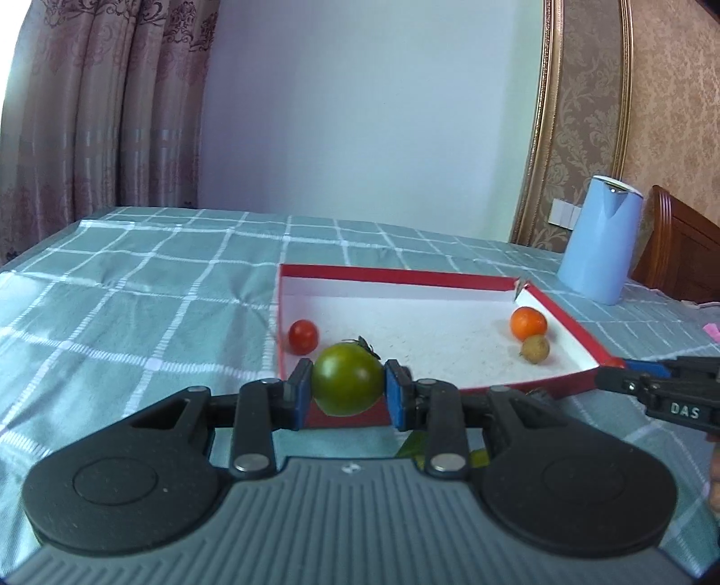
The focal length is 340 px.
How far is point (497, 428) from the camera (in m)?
0.07
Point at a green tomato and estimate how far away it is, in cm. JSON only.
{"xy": [348, 376], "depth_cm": 13.3}
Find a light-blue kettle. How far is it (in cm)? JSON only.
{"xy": [598, 254], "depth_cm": 49.7}
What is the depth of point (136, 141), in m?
0.78
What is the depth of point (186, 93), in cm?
100.8
